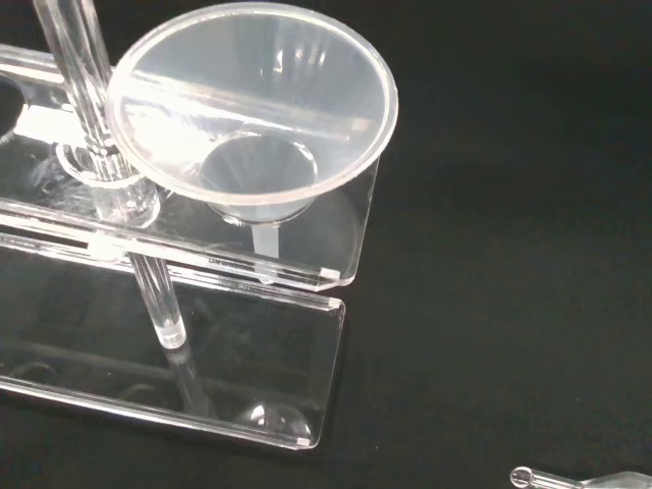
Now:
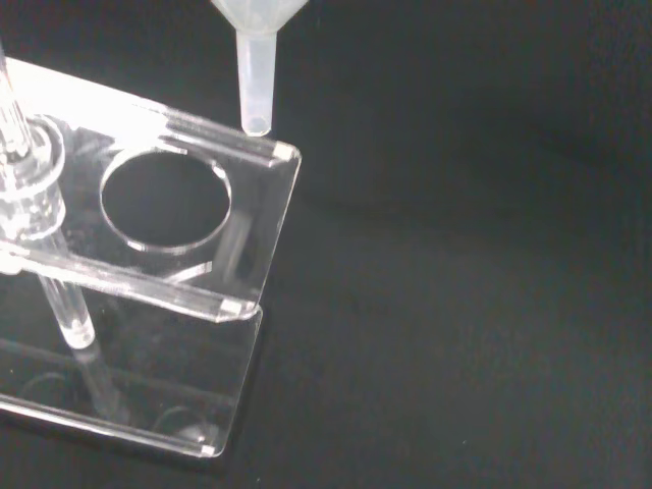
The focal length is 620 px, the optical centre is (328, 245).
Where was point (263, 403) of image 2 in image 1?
[353, 395]
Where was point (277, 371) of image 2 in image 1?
[363, 362]
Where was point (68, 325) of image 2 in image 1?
[162, 325]
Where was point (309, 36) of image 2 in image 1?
hidden
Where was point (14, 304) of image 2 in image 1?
[108, 312]
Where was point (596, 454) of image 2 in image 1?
out of view
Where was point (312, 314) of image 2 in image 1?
[392, 305]
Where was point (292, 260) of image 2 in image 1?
[368, 254]
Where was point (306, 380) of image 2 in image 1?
[393, 370]
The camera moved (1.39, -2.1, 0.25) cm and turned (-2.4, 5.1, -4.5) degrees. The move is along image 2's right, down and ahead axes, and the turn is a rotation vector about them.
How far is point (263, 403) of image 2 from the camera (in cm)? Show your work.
In image 1: (353, 395)
Lens distortion: small
Without the rotation = (353, 395) rotated by (2.4, -5.1, 4.5) degrees = (287, 367)
Disparity in y = 367 - 403 = -36 px
Pixels from centre = 367 - 245 = 122 px
Depth = (focal length * move down - pixels from centre * move ahead) / disparity = (620 * (-2.1) - 122 * 0.25) / (-36) = (-1302 - 30.5) / (-36) = -1332.5 / (-36) = 37.0 cm
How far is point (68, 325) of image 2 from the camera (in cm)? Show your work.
In image 1: (162, 325)
Lens distortion: small
Without the rotation = (162, 325) rotated by (2.4, -5.1, 4.5) degrees = (97, 285)
Disparity in y = 285 - 325 = -40 px
Pixels from centre = 285 - 245 = 40 px
Depth = (focal length * move down - pixels from centre * move ahead) / disparity = (620 * (-2.1) - 40 * 0.25) / (-40) = (-1302 - 10) / (-40) = -1312 / (-40) = 32.8 cm
